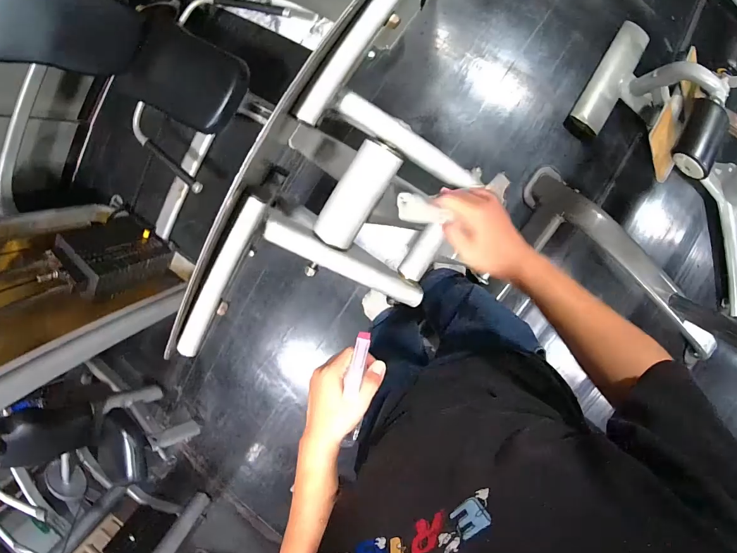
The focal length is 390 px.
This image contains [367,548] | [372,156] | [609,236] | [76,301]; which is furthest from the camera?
[609,236]

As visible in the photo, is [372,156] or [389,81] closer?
[372,156]

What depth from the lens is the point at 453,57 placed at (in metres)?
1.139

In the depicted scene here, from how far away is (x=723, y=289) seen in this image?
1.108 meters

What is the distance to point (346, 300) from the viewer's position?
1.391m

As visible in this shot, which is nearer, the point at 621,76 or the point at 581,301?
the point at 581,301

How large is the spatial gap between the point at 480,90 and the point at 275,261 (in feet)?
3.150

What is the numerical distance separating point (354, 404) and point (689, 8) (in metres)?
1.862

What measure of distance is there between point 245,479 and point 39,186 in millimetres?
1697

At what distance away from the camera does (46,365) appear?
691mm

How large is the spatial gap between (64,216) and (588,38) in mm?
2022

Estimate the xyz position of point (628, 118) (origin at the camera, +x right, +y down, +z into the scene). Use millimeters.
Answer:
(898, -540, 1038)

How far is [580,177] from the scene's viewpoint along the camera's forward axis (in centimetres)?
117.7

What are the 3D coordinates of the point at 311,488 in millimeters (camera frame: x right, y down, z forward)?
(-69, 255, 415)

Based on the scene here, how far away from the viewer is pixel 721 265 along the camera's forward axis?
3.597ft

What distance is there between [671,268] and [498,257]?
133.7 cm

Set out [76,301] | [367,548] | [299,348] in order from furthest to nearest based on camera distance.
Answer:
[299,348]
[76,301]
[367,548]

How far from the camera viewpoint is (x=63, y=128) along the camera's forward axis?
1211 millimetres

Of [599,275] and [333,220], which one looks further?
[599,275]

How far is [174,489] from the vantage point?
1.727m

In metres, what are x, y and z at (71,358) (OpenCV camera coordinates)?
(-0.737, 0.207, 0.743)

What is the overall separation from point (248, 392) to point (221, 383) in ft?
0.433

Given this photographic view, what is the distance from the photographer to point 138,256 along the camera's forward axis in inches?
46.92
